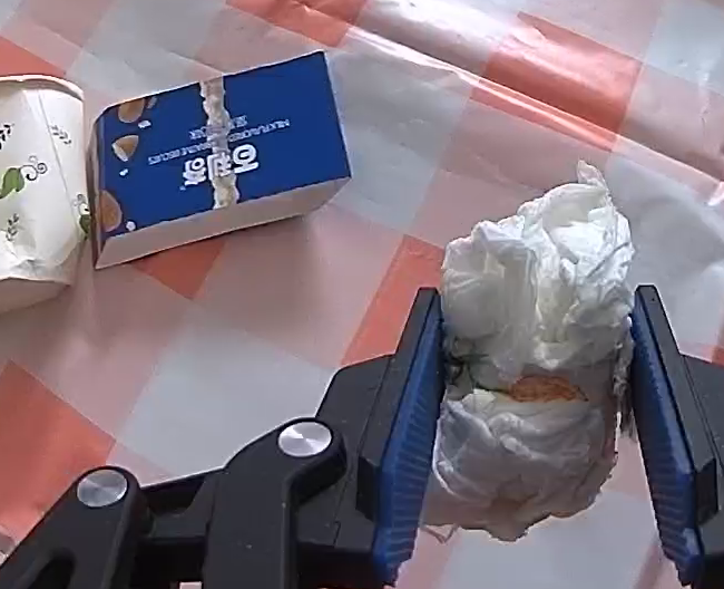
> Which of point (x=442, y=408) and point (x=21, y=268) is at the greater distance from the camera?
point (x=21, y=268)
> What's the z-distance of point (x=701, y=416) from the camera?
3.1 inches
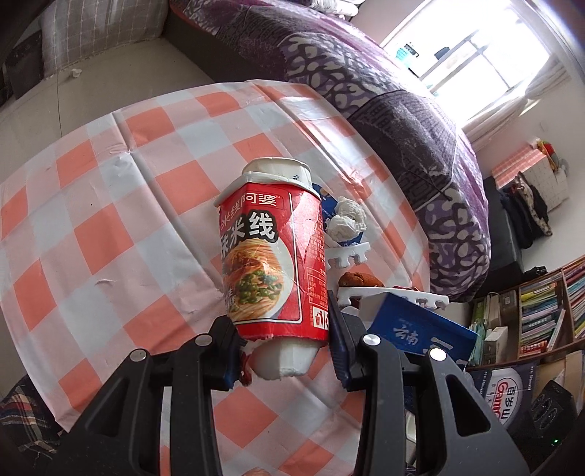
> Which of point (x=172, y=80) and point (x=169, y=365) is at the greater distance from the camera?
point (x=172, y=80)
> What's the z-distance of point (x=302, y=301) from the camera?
3.5 inches
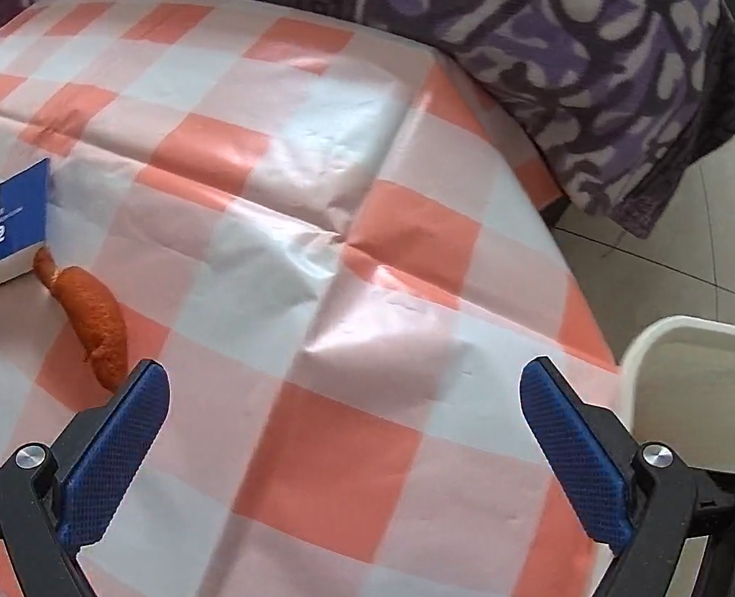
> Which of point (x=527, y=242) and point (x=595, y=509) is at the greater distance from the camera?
point (x=527, y=242)
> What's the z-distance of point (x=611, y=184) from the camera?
11.2 inches
